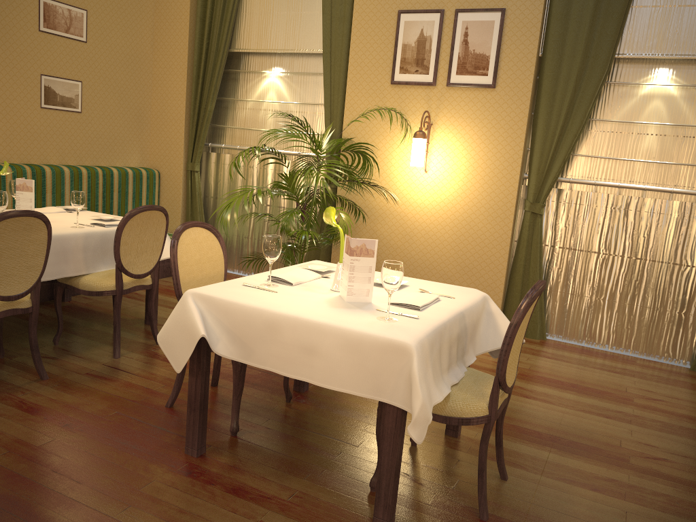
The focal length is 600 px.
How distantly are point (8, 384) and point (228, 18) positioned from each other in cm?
420

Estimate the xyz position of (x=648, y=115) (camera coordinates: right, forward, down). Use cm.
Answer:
(232, 466, -112)

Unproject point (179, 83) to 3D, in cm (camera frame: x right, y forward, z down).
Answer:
(-177, 633, -187)

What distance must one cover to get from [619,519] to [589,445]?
26.9 inches

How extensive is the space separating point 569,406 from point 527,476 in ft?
3.39

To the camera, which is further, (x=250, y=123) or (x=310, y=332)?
(x=250, y=123)

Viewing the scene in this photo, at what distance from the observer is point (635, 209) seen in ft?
15.5

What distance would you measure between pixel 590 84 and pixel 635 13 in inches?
23.6

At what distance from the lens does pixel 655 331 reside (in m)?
4.76

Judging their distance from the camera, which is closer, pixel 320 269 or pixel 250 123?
pixel 320 269

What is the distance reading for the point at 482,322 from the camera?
9.62ft

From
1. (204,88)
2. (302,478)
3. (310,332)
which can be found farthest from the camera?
(204,88)

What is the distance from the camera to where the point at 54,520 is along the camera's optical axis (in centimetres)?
214

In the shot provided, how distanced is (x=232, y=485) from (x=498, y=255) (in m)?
3.27

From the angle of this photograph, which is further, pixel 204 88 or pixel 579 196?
pixel 204 88

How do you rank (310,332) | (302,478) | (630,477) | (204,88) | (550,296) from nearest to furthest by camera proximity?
(310,332)
(302,478)
(630,477)
(550,296)
(204,88)

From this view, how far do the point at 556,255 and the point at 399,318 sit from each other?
307 centimetres

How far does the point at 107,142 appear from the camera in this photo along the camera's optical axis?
20.0ft

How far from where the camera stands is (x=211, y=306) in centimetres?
246

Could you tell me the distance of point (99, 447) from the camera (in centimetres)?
266

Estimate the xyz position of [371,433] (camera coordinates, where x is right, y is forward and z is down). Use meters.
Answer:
(0.12, 3.04, 0.87)

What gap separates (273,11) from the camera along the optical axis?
19.3ft

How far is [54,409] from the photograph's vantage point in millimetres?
2981
